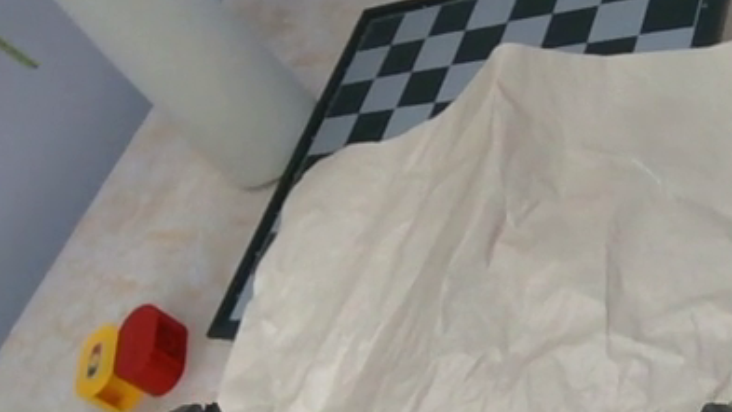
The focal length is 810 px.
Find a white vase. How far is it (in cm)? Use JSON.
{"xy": [203, 69], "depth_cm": 57.1}
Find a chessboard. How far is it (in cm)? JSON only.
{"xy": [636, 0], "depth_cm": 52.6}
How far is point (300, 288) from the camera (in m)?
0.525
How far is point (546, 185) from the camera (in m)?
0.445
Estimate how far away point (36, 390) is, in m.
0.665
